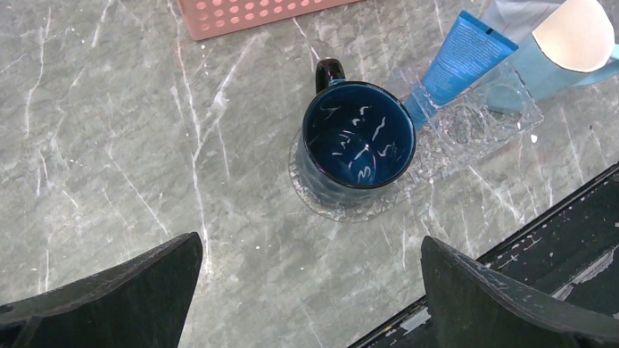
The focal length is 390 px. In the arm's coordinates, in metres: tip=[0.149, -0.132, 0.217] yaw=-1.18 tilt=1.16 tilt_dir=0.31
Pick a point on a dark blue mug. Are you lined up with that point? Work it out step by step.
Dark blue mug: pixel (356, 146)
Going straight down, the gripper lands at: (274, 277)
Error right in the image ≈ 0.070 m
Error up in the image ≈ 0.124 m
Image right, in the arm's axes = (cos(yaw), sin(yaw)) = (cos(-1.18), sin(-1.18)) = (0.381, -0.925)
Image up, in the arm's axes = (-sin(yaw), cos(yaw)) = (0.925, 0.381)
Move = error right × image right + error up × image up = 0.070 × (0.381, -0.925) + 0.124 × (0.925, 0.381) = (0.141, -0.018) m
New position = tip + move = (0.149, -0.132) + (0.141, -0.018) = (0.290, -0.150) m
Length of the move = √(0.141² + (-0.018)²) = 0.142 m
Lined up (within 0.02 m)? 0.142 ≥ 0.02, so no
